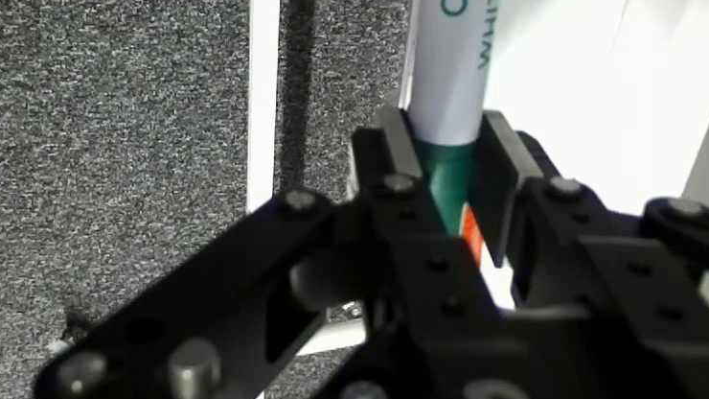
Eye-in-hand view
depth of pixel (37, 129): 813mm
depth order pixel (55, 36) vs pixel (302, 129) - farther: pixel (302, 129)
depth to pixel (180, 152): 908mm
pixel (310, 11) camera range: 868mm
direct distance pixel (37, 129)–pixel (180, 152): 192mm
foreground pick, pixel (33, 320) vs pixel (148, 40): pixel (148, 40)
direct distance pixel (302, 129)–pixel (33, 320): 500mm
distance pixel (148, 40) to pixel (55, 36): 112mm
